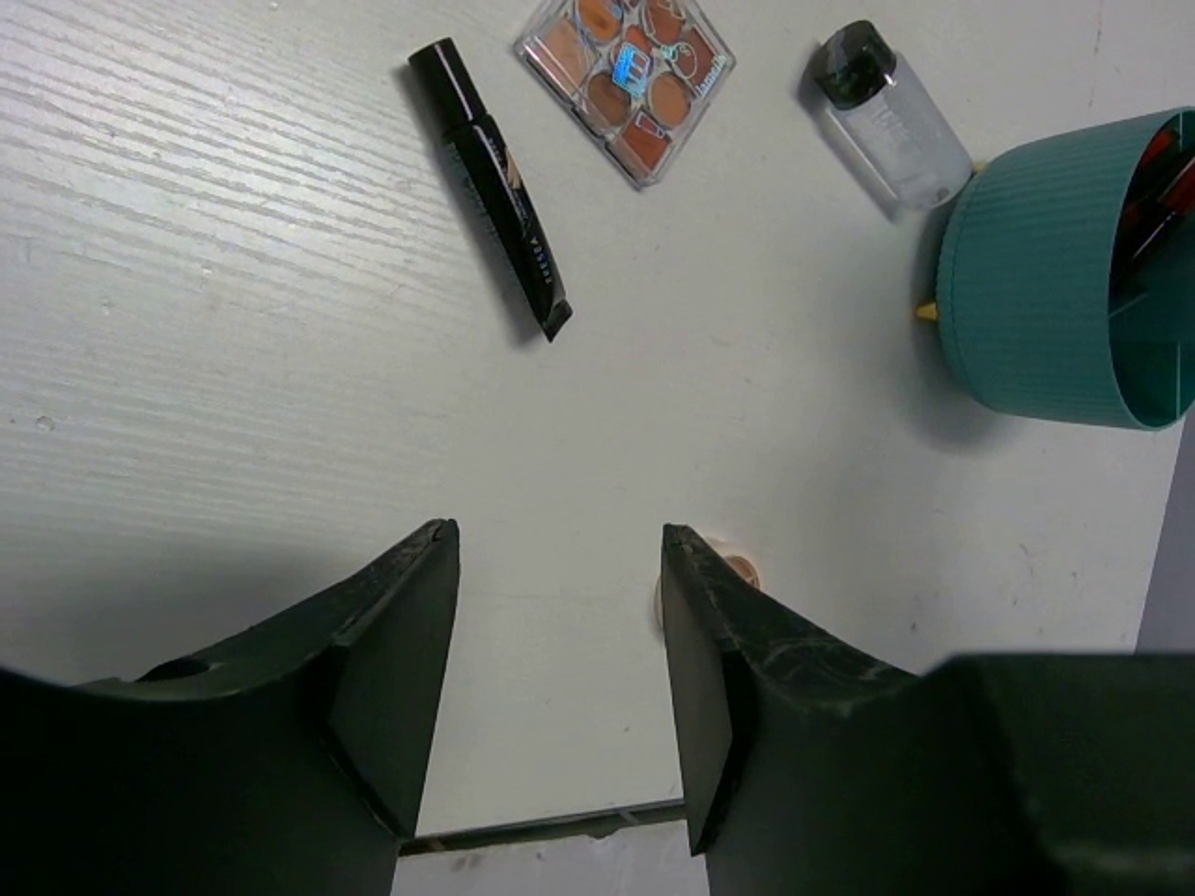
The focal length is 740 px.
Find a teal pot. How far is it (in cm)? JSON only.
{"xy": [1035, 344], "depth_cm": 34.3}
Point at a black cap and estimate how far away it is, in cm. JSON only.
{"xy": [852, 66], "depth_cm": 30.3}
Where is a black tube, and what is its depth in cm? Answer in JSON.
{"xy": [475, 144], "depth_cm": 23.0}
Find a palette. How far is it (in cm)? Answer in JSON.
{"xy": [637, 66], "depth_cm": 27.0}
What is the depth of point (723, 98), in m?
0.302
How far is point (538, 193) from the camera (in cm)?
26.1
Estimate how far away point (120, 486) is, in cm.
20.3
